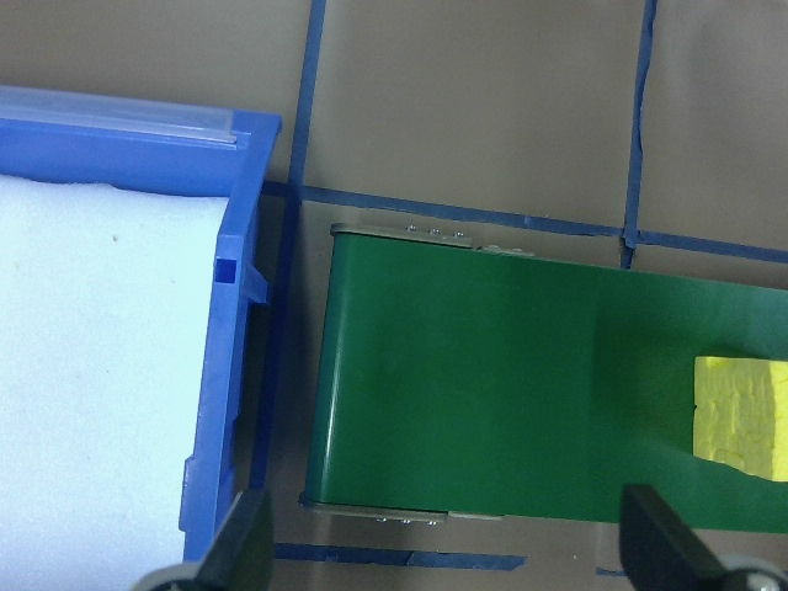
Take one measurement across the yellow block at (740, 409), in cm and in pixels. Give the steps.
True size ≈ 6.0 cm
Edge pixels: (740, 358), (740, 469)
Size in pixels = 469 - 358 = 111 px
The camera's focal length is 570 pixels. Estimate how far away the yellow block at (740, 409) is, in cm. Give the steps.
Distance = focal length × true size / size in pixels = 570 × 6.0 / 111 = 30.8 cm
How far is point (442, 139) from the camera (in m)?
0.402
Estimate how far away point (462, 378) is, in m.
0.321
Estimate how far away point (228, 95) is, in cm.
38.7
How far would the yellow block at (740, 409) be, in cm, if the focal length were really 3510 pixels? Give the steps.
Distance = focal length × true size / size in pixels = 3510 × 6.0 / 111 = 189.7 cm
